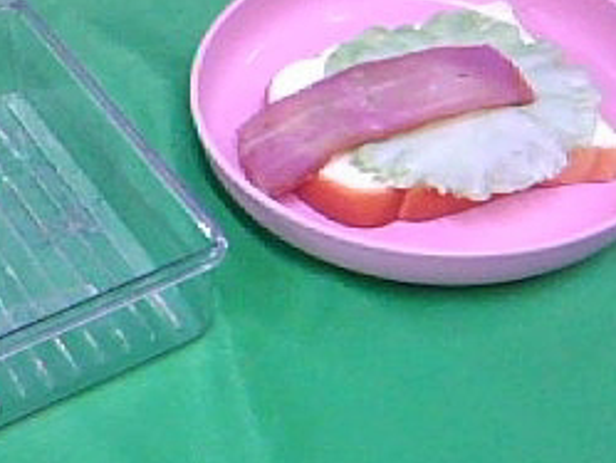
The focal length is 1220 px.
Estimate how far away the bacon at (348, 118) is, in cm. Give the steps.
Physical span ~ 12.1 cm
Endpoints: (240, 159), (507, 59)
Apparent span = sqrt((507 - 240)**2 + (159 - 59)**2) = 285 px
Depth = focal length * physical span / apparent span = 1220 * 12.1 / 285 = 51.8 cm
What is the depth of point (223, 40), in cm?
55.1
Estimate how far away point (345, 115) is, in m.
0.506
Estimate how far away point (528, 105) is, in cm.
51.5
